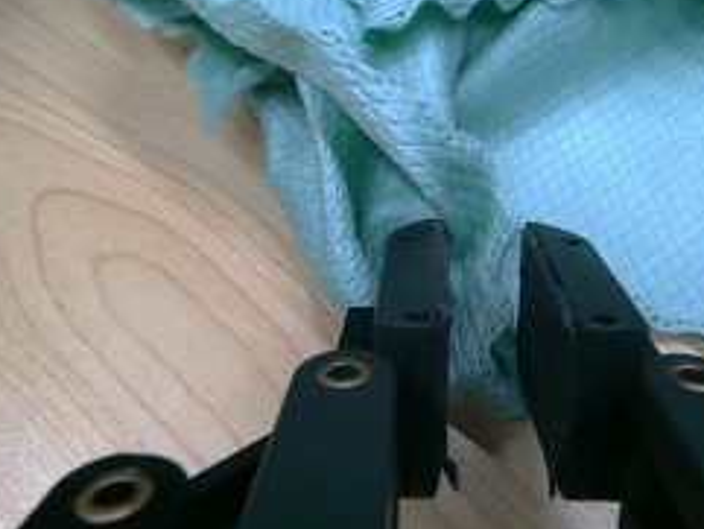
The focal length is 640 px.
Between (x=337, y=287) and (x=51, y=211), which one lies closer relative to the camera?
(x=337, y=287)

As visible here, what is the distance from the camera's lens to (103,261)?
12.6cm

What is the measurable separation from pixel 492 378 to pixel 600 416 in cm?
2.4

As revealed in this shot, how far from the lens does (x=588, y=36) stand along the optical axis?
0.111m

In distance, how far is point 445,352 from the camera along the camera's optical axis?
71mm

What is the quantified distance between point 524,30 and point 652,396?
0.068m

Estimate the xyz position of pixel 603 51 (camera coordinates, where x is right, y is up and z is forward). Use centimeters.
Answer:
(4.8, 4.1, 11.6)

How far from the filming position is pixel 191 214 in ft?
0.426

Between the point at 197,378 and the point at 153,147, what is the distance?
0.178 ft

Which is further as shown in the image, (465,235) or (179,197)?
(179,197)

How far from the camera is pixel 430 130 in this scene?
0.301 ft

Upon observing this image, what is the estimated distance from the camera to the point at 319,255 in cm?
10.2

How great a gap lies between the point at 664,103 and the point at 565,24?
0.028 m

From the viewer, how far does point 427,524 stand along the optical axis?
0.316 feet

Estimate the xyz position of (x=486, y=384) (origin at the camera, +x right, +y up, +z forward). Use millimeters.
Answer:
(20, -17, 91)

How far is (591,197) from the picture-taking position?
107mm

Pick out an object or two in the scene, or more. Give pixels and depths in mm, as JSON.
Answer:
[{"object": "cloth", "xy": [690, 127], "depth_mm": 113}]

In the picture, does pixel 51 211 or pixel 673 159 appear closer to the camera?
pixel 673 159
